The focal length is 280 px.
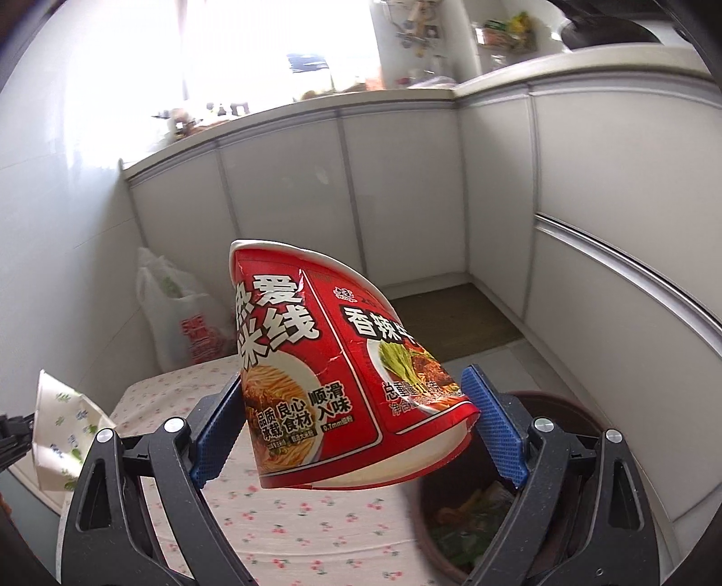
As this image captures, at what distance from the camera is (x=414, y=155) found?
0.811m

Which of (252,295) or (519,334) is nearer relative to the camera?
(252,295)

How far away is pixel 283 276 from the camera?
0.103 metres

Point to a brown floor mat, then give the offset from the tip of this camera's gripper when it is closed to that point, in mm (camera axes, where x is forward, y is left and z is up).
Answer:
(451, 316), offset (804, -312, -39)

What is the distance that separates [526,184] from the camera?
0.552 meters

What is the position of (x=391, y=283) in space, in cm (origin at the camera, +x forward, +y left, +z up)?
(102.6, -11.1, 4.0)

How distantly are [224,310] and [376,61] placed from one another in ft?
4.556

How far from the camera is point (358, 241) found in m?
0.929

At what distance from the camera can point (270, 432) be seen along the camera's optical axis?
0.249 ft

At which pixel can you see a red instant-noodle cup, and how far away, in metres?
(330, 374), 0.079 metres

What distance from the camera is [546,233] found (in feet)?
1.732

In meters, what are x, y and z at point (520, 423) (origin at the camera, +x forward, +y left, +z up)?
(0.070, -0.050, -0.041)

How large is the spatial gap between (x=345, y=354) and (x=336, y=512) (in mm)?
261

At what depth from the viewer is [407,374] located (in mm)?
84

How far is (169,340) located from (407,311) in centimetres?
83.6

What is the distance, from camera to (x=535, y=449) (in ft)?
0.198

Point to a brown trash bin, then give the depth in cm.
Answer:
[564,415], 26.0 cm

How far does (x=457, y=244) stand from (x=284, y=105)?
768 millimetres

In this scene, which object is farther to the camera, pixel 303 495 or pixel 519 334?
pixel 519 334

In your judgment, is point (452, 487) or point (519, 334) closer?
point (452, 487)
